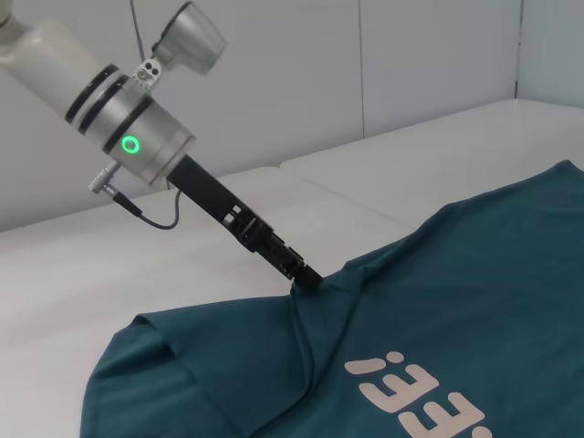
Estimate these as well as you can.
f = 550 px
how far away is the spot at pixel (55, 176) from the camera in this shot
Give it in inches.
32.2 inches
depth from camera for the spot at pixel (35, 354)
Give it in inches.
19.6 inches
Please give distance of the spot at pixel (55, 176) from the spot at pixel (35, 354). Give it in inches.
15.3 inches
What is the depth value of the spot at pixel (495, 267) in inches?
21.7 inches
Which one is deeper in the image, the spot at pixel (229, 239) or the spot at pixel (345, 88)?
the spot at pixel (345, 88)
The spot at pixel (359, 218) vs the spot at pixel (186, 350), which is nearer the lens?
the spot at pixel (186, 350)
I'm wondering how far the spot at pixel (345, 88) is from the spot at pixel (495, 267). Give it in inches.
21.5 inches
